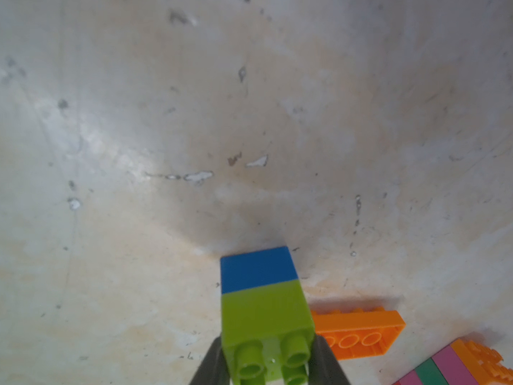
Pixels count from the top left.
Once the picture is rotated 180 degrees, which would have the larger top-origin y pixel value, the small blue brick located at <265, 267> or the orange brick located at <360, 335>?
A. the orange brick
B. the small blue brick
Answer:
B. the small blue brick
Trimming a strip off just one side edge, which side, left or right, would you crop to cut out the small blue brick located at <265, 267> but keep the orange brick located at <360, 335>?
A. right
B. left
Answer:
B. left
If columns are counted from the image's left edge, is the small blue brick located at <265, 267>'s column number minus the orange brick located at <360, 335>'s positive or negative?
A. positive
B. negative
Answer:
B. negative
